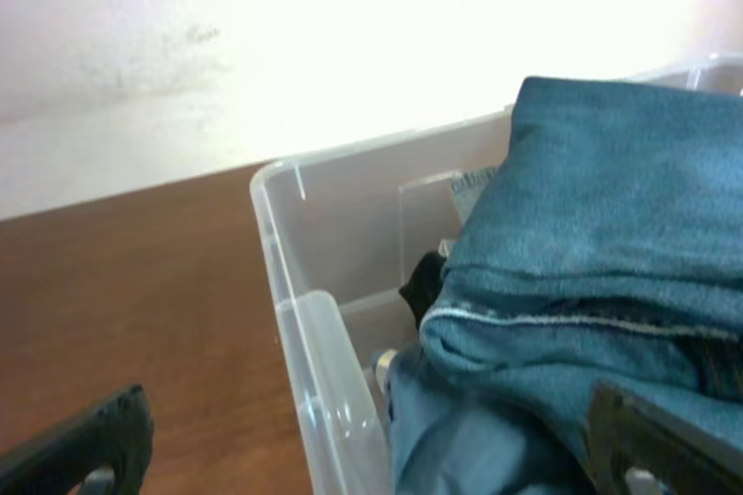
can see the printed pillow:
no
